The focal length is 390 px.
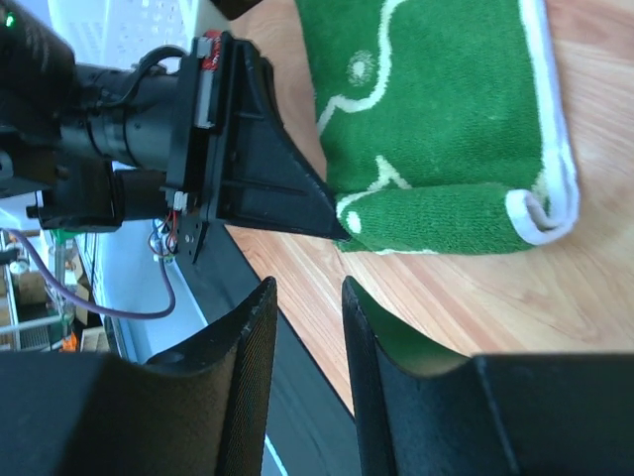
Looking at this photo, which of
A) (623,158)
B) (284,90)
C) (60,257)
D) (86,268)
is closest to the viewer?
(623,158)

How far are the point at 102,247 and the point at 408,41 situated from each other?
32.83 inches

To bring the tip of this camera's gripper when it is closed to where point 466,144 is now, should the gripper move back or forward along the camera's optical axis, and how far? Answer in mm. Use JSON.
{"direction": "forward", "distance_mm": 28}

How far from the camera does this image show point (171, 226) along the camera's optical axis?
493 millimetres

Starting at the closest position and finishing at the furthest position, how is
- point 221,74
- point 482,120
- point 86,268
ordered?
1. point 482,120
2. point 221,74
3. point 86,268

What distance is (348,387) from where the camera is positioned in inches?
11.12

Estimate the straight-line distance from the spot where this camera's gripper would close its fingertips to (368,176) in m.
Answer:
0.10

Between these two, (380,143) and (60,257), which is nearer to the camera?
(380,143)

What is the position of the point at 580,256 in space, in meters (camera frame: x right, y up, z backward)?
(0.114, -0.009, -0.162)

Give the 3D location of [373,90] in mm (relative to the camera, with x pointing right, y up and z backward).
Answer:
(35, 83, -217)

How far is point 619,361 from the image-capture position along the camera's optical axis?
0.111 ft

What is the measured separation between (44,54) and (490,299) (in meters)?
0.25

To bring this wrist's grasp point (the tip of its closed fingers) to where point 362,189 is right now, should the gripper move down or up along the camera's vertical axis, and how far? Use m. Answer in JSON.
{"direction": "up", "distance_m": 0.048}

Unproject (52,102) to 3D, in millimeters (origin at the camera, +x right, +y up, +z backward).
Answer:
(-133, 68, -194)

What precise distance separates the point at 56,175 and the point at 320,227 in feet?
0.60

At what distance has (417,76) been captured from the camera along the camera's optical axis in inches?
7.74

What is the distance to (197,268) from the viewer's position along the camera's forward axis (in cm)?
45.5

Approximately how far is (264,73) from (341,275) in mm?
143

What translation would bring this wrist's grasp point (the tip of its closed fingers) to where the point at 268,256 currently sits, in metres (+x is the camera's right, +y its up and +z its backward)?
(-0.038, 0.002, -0.197)

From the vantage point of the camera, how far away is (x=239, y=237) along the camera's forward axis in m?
0.38

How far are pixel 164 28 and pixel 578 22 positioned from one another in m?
0.33

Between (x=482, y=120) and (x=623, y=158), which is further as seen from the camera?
(x=482, y=120)

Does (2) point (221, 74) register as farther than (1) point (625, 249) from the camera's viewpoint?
Yes

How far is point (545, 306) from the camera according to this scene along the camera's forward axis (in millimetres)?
175

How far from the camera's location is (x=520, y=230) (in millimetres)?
149

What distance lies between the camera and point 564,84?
160mm

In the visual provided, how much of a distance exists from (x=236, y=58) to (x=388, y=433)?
19.6 centimetres
